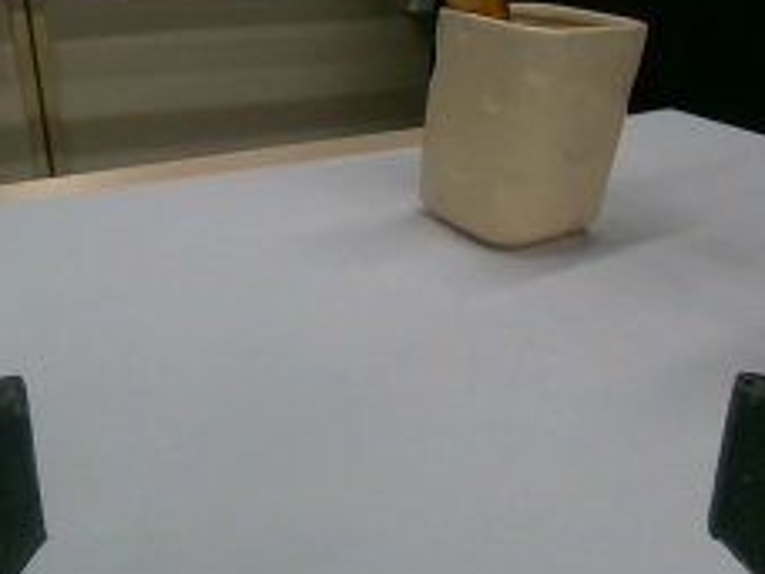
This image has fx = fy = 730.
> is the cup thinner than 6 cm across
No.
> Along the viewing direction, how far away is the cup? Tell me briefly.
Depth: 33.9 cm.
